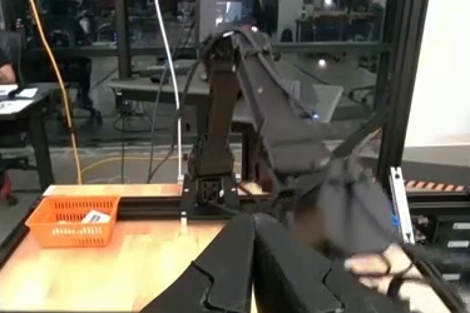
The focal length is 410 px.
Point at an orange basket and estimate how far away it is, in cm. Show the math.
Location: (54, 224)
Edge pixels: (26, 222), (115, 221)
Size in pixels = √((115 - 26)² + (222 - 221)²) = 89 px
True size ≈ 15.9 cm
Distance from the camera = focal length × true size / size in pixels = 410 × 15.9 / 89 = 73.2 cm
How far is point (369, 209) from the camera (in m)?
0.342
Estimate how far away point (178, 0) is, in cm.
277.7
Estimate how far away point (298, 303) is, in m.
0.064
